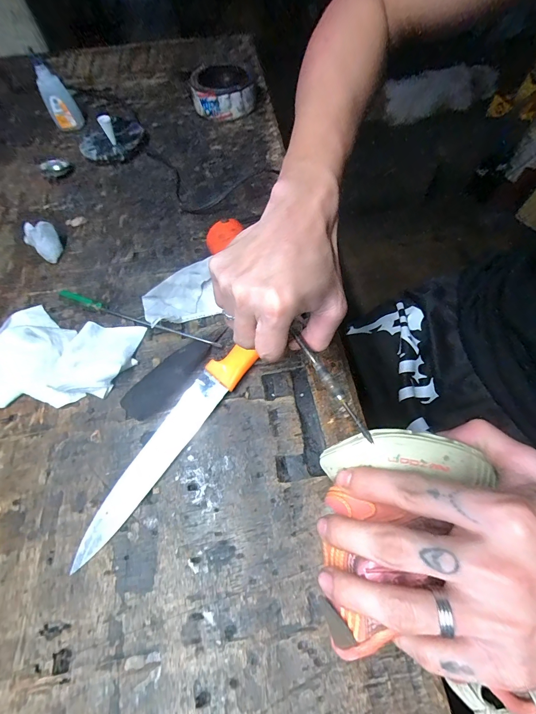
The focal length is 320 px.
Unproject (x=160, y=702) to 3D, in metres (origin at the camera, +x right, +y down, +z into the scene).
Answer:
(-0.071, 0.228, 0.211)

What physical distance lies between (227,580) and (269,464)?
0.293ft

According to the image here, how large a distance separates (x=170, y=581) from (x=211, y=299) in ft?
0.859

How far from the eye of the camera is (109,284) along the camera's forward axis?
383 mm

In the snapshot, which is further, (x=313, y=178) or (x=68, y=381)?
(x=68, y=381)

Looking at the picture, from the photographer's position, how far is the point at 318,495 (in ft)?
0.872

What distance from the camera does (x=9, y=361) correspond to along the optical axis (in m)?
0.318

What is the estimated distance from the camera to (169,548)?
0.826 ft

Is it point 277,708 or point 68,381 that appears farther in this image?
point 68,381

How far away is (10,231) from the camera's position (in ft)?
1.443

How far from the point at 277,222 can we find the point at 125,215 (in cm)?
30.7

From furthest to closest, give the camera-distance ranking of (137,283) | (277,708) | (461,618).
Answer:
(137,283), (277,708), (461,618)

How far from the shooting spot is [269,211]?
0.240 meters

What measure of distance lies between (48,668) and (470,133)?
561 mm

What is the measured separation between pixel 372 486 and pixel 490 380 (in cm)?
23.5

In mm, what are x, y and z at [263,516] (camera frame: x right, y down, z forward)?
(-3, 130, 261)

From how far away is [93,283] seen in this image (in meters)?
0.385

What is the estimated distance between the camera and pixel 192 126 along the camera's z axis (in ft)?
1.737

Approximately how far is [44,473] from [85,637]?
130 mm

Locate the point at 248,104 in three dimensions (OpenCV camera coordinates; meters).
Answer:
(-0.032, -0.419, 0.528)

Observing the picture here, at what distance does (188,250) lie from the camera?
15.77 inches

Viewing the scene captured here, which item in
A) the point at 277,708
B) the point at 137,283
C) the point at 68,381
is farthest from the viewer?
the point at 137,283

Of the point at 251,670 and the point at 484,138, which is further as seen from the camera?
the point at 484,138
